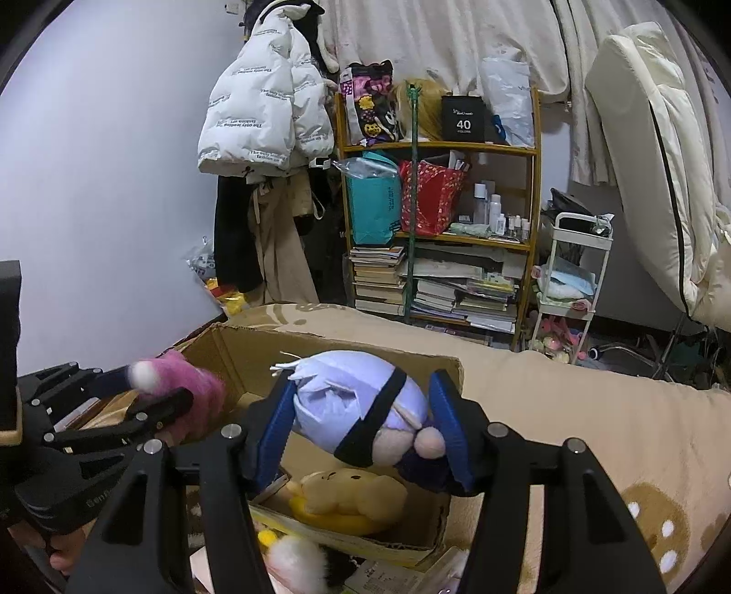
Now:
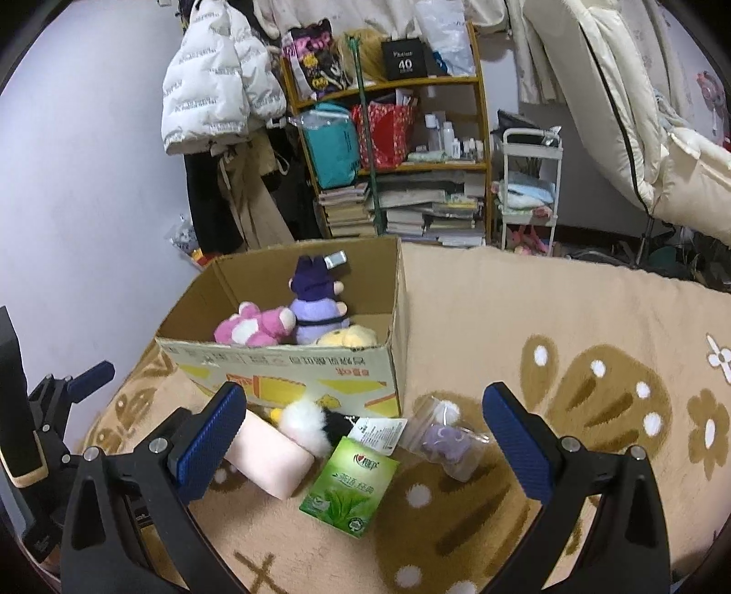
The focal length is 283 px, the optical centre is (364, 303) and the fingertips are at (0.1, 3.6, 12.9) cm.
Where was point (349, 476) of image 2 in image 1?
out of view
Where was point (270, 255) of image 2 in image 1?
[285, 340]
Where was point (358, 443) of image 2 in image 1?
out of view
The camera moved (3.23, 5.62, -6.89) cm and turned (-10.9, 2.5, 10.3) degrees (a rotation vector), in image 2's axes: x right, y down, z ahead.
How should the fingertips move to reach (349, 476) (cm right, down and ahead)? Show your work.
In image 1: out of view, so can't triangulate
Depth by eye ≈ 19.0 cm
Right of the camera ≈ -1.1 cm
Down from the camera ≈ 13.5 cm
From the fingertips = (right, down, depth) - fingertips = (-1.1, 13.5, 19.0) - (0.1, 3.6, 12.9) = (-1.2, 9.9, 6.1) cm
If I closed now, would that point be between the fingertips? no
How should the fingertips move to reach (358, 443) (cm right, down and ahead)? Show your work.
In image 1: out of view, so can't triangulate
Depth by eye ≈ 21.2 cm
Right of the camera ≈ -0.5 cm
Down from the camera ≈ 11.5 cm
From the fingertips = (right, down, depth) - fingertips = (-0.5, 11.5, 21.2) - (0.1, 3.6, 12.9) = (-0.6, 7.9, 8.3) cm
If I closed now, would that point be between the fingertips? no
